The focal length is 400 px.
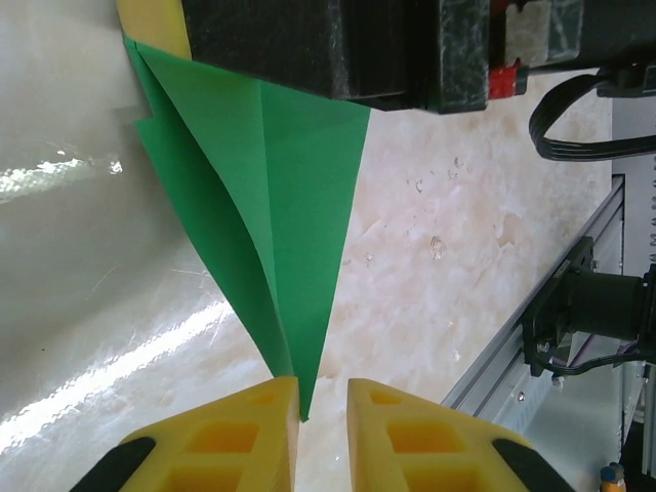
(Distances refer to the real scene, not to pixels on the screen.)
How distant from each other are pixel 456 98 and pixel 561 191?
1.320ft

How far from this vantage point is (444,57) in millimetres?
65

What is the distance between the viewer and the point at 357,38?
0.078 meters

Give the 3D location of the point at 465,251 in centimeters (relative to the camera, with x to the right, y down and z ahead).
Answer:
(9.7, 0.1, 26.9)

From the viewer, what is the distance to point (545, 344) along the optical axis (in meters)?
0.360

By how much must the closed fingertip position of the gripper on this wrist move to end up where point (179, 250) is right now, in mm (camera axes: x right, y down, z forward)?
(-47, -34, 37)

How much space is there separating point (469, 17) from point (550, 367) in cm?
36.3

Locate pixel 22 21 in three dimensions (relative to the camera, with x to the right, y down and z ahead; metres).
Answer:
(-0.073, -0.056, 0.098)

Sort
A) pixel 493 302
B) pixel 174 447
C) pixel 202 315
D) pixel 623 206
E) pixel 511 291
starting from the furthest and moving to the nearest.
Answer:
pixel 623 206, pixel 511 291, pixel 493 302, pixel 202 315, pixel 174 447

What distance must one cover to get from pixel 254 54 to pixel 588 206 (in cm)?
52.8

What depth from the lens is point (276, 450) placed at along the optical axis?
0.061 meters

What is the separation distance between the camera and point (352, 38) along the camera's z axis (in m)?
0.078

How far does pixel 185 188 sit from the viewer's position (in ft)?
0.411

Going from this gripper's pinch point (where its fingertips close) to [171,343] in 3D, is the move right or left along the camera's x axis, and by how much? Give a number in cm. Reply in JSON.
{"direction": "left", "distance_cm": 5.0}

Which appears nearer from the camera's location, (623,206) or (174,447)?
(174,447)

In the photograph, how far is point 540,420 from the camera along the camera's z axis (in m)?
0.412

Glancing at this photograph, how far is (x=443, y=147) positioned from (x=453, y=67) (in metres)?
0.183

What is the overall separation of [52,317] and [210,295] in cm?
4.7

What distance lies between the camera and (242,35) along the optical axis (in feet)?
0.251

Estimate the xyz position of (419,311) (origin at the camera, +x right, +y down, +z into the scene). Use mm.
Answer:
(57, 36, 236)

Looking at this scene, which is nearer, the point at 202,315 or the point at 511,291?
the point at 202,315

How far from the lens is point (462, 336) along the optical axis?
0.277 meters

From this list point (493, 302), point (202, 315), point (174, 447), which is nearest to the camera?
point (174, 447)

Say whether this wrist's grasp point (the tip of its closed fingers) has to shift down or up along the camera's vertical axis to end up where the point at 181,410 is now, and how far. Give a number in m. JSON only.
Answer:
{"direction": "down", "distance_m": 0.021}

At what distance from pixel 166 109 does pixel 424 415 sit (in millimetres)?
110

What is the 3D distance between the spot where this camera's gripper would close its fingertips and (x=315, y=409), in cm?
9.5

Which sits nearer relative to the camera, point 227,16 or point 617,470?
point 227,16
